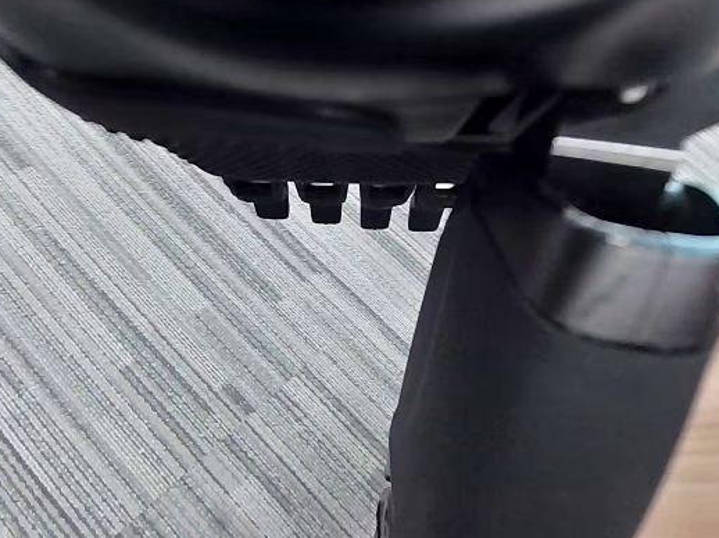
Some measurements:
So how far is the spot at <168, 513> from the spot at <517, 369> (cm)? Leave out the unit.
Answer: 49.7
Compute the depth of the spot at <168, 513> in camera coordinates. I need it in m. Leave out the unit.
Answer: 0.421
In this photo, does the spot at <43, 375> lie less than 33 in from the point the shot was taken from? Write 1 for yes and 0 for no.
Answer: 1
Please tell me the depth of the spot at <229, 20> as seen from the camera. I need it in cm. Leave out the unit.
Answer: 4.2
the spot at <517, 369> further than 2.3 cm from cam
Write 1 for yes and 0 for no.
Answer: 1
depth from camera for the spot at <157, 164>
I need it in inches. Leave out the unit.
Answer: 24.3
